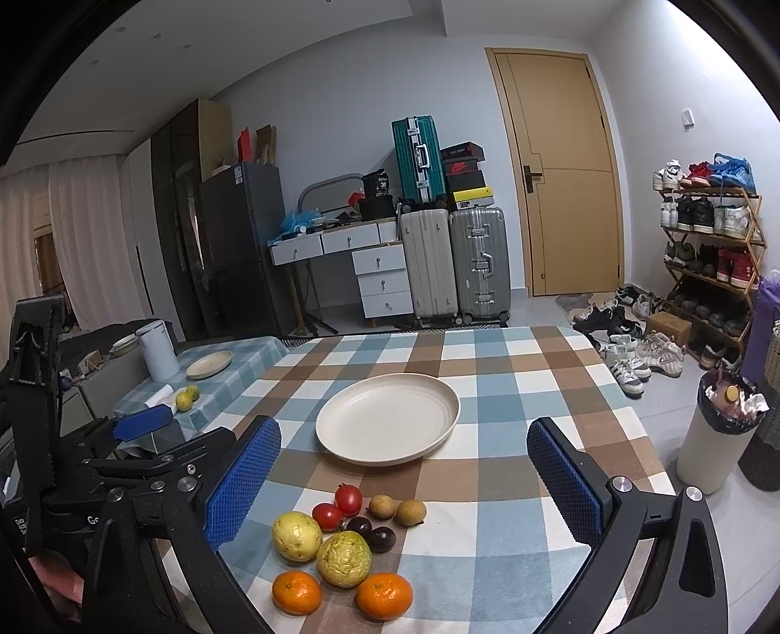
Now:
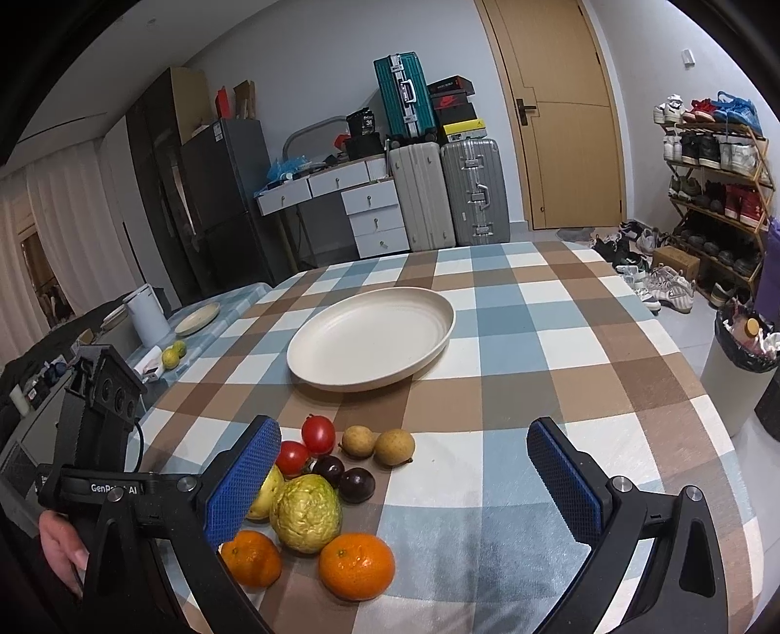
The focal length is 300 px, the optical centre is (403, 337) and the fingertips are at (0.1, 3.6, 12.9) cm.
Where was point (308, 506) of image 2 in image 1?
[351, 554]
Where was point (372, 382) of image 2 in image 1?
[391, 461]
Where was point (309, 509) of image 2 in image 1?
[352, 556]
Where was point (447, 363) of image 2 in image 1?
[451, 446]
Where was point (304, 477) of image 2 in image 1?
[346, 532]
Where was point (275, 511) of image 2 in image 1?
[324, 557]
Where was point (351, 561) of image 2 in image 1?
[384, 591]
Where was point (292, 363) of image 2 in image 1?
[321, 436]
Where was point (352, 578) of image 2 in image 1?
[385, 602]
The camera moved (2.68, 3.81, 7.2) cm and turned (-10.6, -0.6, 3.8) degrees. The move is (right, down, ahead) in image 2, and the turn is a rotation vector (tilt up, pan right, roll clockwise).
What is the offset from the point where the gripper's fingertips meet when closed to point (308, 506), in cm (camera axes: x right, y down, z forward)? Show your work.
Match in image 1: (351, 554)
Lens distortion: too large to triangulate
Depth by eye: about 14.9 cm
Right of the camera: about -5.6 cm
Down from the camera: about 9.9 cm
From the fingertips = (right, down, depth) - fingertips = (-5.6, 9.9, 14.9) - (0.1, 3.6, 12.9) = (-5.7, 6.3, 2.0) cm
Between the fingers? no
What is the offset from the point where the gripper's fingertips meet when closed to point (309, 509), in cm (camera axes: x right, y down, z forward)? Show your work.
Match in image 1: (352, 556)
Lens distortion: too large to triangulate
Depth by eye: about 14.8 cm
Right of the camera: about -5.5 cm
Down from the camera: about 10.0 cm
From the fingertips = (right, down, depth) - fingertips = (-5.5, 10.0, 14.8) - (0.1, 3.6, 12.9) = (-5.6, 6.4, 1.9) cm
Between the fingers? no
